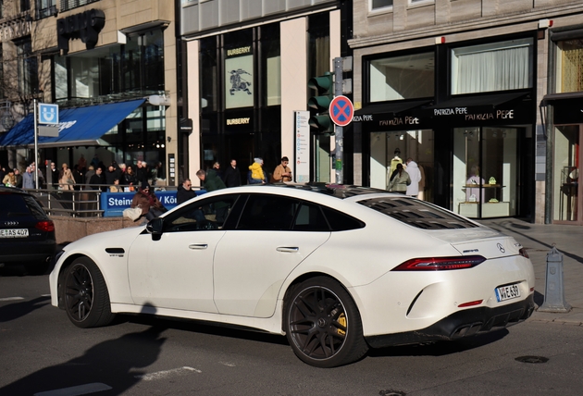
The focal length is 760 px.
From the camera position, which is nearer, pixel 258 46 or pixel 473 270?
pixel 473 270

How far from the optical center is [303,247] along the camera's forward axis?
21.2 feet

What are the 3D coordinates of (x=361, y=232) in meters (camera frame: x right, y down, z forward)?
(0.58, 0.29, 6.32)

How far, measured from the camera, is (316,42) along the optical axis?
25.1 m

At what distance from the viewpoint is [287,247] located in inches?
258

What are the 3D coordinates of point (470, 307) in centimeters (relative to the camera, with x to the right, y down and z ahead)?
(140, 86, 598)

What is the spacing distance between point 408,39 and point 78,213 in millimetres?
10680

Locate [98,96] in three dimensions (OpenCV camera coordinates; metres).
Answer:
(-8.72, -4.58, 34.47)

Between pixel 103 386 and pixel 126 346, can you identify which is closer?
pixel 103 386

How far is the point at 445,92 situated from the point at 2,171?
18.4 meters

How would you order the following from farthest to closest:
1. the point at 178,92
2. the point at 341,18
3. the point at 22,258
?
the point at 178,92, the point at 341,18, the point at 22,258

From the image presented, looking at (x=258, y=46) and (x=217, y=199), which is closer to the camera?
(x=217, y=199)

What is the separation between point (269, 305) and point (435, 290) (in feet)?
5.04

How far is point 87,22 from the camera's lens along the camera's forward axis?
34.2 meters

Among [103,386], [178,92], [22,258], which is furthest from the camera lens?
[178,92]

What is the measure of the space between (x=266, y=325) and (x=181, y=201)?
1061cm

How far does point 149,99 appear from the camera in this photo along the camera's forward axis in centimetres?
3052

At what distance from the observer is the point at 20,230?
12914 mm

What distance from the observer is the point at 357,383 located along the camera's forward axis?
5.86 metres

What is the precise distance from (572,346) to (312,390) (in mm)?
2971

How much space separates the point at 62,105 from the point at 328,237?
33.0 meters

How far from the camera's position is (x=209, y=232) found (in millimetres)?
7176

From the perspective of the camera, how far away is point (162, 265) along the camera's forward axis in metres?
7.41
